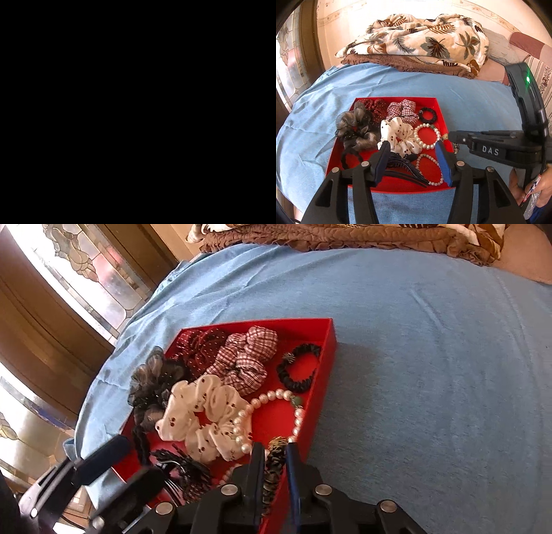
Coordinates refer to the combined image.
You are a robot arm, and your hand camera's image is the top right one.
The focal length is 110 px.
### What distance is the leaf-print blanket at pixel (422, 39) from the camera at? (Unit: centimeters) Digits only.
40.5

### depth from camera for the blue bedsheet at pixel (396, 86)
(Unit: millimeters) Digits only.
390

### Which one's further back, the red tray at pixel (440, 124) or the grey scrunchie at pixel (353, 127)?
red tray

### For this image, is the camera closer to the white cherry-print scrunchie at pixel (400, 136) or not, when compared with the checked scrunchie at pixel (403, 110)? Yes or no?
Yes

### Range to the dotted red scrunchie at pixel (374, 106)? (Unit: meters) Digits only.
0.258

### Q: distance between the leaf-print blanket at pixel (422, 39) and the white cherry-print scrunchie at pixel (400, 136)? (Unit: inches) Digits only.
17.8

